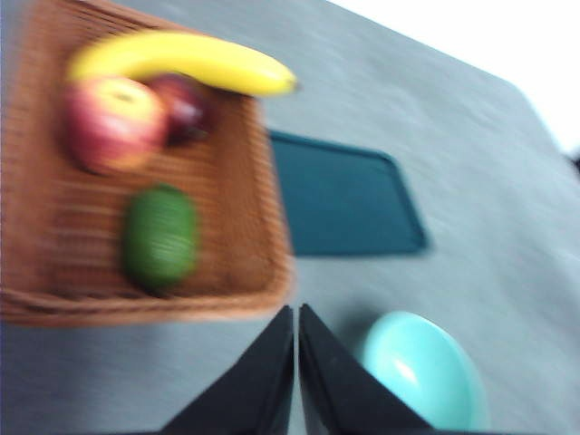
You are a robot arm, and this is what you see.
Q: Image-frame direction for moving the avocado seen at x=159, y=239 into line with the gripper: left or right?
A: Right.
Q: Please indicate whether the wicker basket seen at x=244, y=199 is to the left or right of the robot's gripper in the image.
A: Left.
Q: Will moving the gripper forward by 0.11 metres overshoot the avocado seen at x=159, y=239 at the fingertips? Yes or no?
A: No.
Q: Assess: does a 0.12 metres forward motion of the gripper leave the fingertips short of the wicker basket seen at x=244, y=199? Yes or no?
A: Yes.
